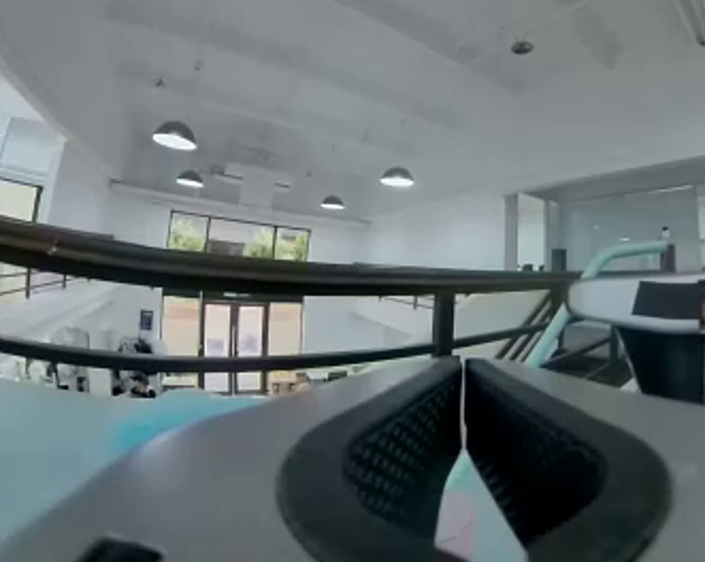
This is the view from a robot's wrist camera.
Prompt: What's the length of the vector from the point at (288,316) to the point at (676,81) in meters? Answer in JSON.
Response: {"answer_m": 9.58}

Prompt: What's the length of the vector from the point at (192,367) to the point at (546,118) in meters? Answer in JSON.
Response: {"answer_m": 4.81}

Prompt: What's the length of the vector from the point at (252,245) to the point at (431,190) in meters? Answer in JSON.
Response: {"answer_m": 4.12}

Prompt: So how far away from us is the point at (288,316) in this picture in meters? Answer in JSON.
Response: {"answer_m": 9.37}

